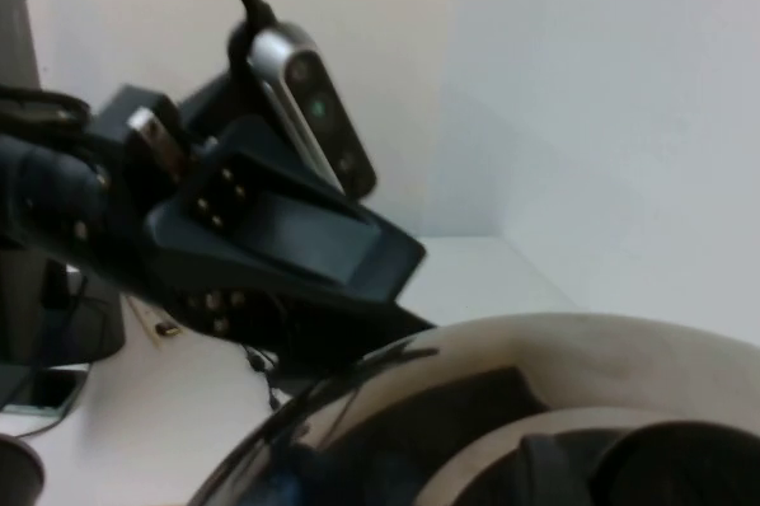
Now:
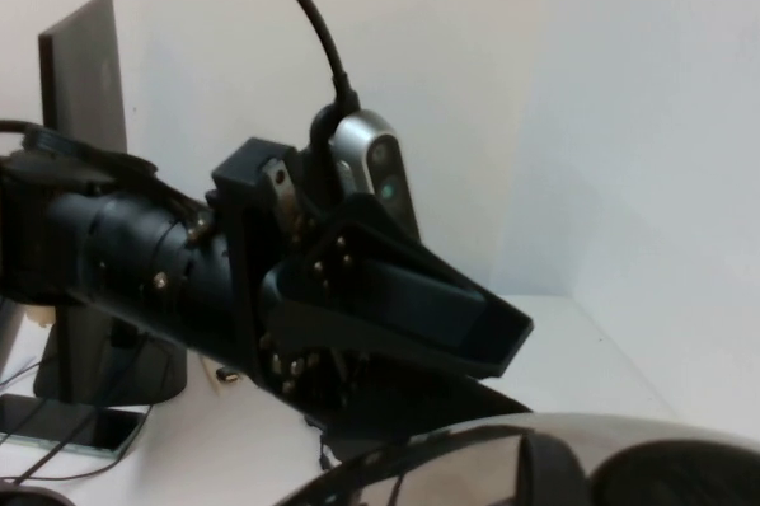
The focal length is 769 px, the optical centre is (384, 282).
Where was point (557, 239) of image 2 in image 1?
[483, 181]
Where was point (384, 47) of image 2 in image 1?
out of view
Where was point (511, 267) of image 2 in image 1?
[440, 212]
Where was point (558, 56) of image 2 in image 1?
out of view
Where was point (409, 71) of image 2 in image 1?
[330, 16]
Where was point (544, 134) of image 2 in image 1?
[466, 76]
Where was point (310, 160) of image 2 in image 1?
moved
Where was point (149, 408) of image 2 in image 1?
[89, 366]
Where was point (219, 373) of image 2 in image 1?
[158, 328]
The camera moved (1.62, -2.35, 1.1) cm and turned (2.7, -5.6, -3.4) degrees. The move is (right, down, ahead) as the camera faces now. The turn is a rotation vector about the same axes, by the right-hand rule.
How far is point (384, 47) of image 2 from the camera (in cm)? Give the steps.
Same point in image 1: out of view, so can't triangulate
Depth by eye ≈ 108.6 cm
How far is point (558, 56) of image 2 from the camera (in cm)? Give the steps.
Same point in image 1: out of view, so can't triangulate
Depth by eye ≈ 111.9 cm
